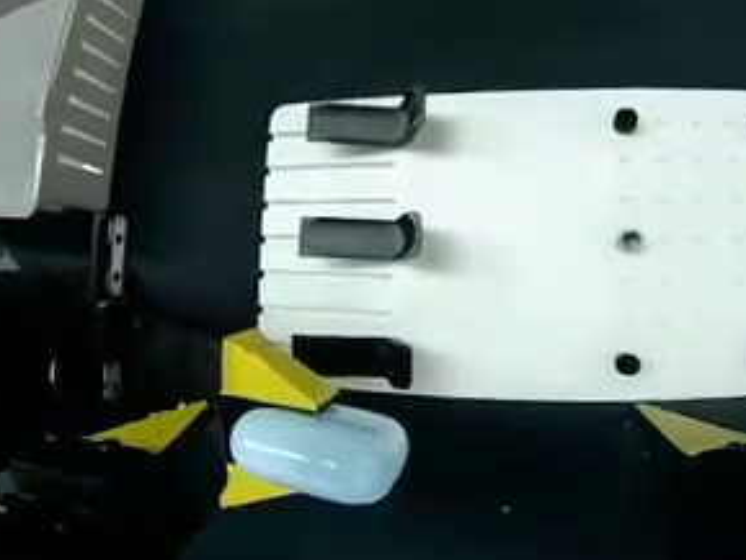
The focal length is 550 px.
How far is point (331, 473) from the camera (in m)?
0.143
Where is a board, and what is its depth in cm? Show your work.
Position in the image: (540, 241)
Endpoints: (533, 91), (533, 398)
Size in the image = 398 - 91 = 307 px
Physical size ≈ 15.8 cm
Depth = focal length · physical size / size in the image = 550 · 15.8 / 307 = 28.3 cm
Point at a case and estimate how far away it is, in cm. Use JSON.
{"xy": [316, 455], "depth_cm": 14.6}
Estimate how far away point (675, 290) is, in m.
0.248
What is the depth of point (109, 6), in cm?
33.4
